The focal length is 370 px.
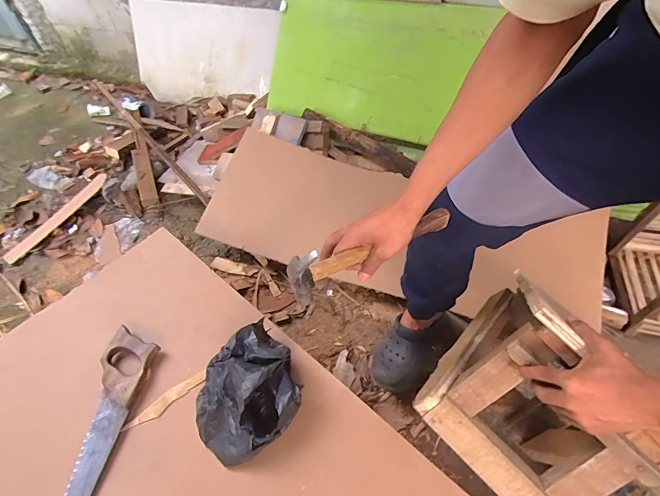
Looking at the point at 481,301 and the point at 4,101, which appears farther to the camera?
the point at 4,101

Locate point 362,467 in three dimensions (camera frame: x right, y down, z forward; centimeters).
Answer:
(5.0, 33.7, 57.2)

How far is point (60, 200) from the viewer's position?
1474mm

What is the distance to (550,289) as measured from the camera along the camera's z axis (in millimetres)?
1019

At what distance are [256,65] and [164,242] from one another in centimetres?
119.1

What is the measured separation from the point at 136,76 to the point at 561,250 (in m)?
2.226

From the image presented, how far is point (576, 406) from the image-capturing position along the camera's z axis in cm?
44.1

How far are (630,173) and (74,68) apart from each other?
2505mm

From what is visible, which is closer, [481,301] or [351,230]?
[351,230]

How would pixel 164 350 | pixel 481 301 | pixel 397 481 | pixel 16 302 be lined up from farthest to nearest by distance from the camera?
pixel 16 302 → pixel 481 301 → pixel 164 350 → pixel 397 481

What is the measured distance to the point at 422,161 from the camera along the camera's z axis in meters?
0.453

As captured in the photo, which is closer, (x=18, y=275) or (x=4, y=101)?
(x=18, y=275)

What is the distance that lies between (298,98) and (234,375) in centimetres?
115.6

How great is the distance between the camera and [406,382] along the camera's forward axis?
0.904 metres

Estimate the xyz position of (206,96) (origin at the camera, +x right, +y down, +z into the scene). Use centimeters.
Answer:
(-61.0, -75.2, 183.8)

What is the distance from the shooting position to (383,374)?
89.1 centimetres

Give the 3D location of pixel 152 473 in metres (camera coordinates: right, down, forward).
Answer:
(-0.274, 0.348, 0.573)

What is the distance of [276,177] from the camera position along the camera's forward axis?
1307 mm

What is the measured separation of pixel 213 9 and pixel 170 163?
0.754 meters

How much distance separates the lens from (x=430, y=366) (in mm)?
990

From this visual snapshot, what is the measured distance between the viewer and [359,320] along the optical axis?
43.36 inches

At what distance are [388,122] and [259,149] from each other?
488 millimetres

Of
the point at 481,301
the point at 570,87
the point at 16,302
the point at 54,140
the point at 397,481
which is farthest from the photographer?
the point at 54,140
